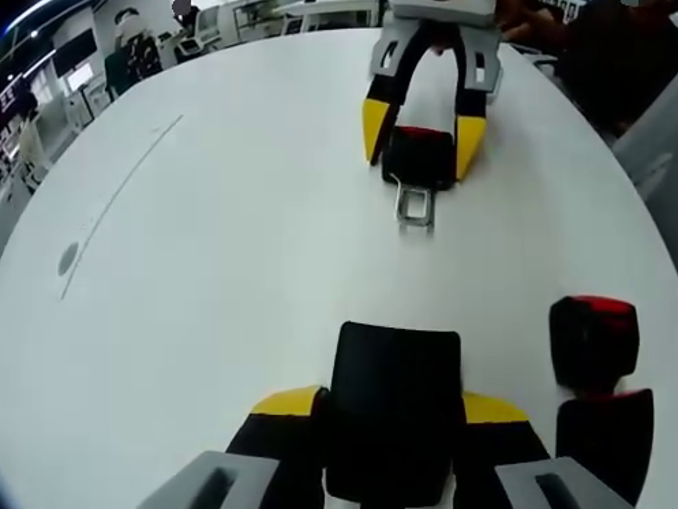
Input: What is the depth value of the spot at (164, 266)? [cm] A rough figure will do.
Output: 18
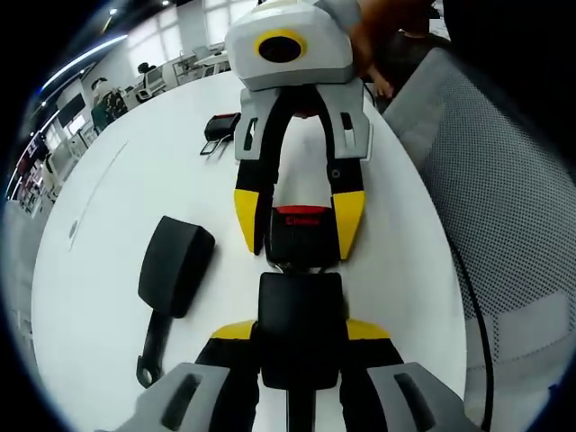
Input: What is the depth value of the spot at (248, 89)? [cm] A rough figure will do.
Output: 12
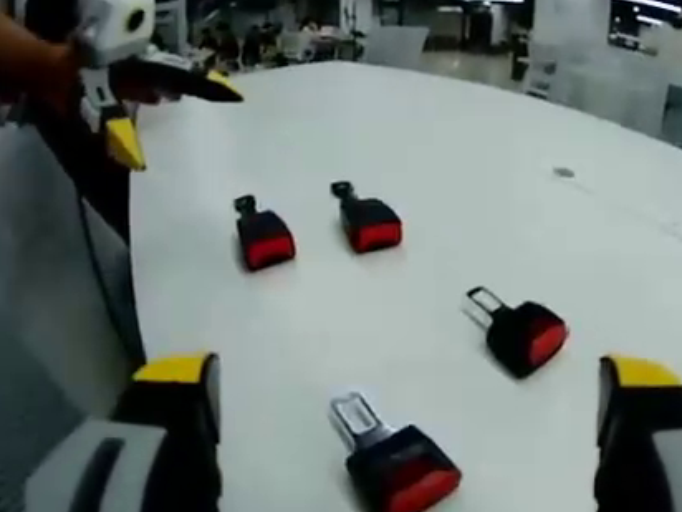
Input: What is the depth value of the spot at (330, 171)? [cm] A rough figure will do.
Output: 51
